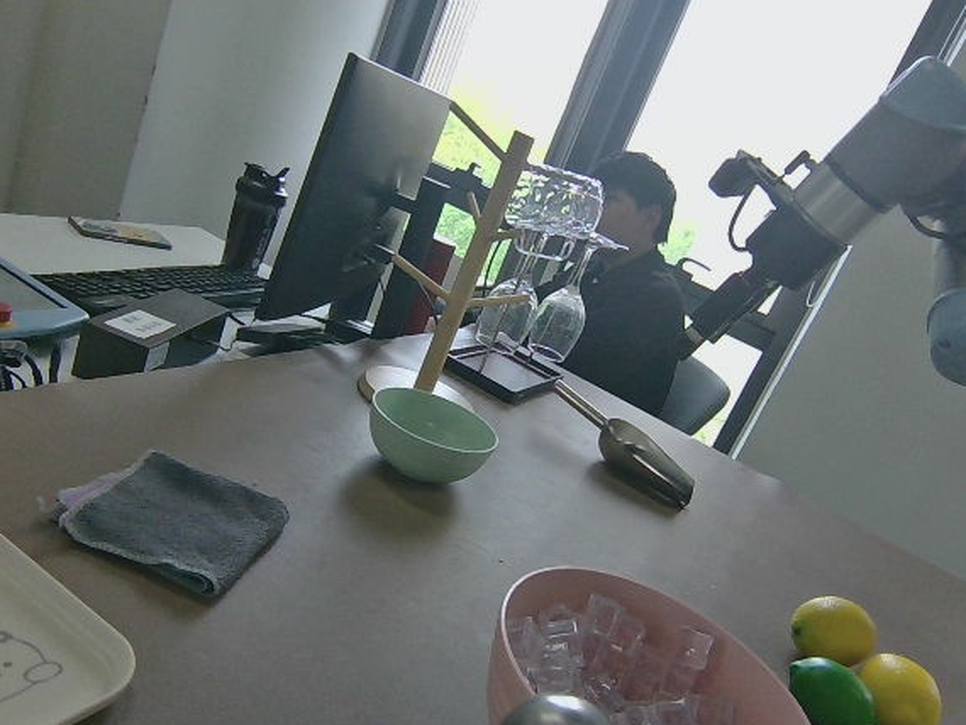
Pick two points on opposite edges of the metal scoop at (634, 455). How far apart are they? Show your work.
Physical span ≈ 24.0 cm
Edge pixels: (556, 381), (686, 504)
Span in the image = sqrt((686 - 556)^2 + (504 - 381)^2) = 179 px
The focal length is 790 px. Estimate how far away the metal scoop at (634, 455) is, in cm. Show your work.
Depth = focal length * physical span / span in the image = 790 * 24.0 / 179 = 105.9 cm
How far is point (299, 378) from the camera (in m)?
0.891
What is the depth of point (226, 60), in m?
2.279
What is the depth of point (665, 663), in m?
0.532
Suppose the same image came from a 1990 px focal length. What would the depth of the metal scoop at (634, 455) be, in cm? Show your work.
Depth = focal length * physical span / span in the image = 1990 * 24.0 / 179 = 266.8 cm
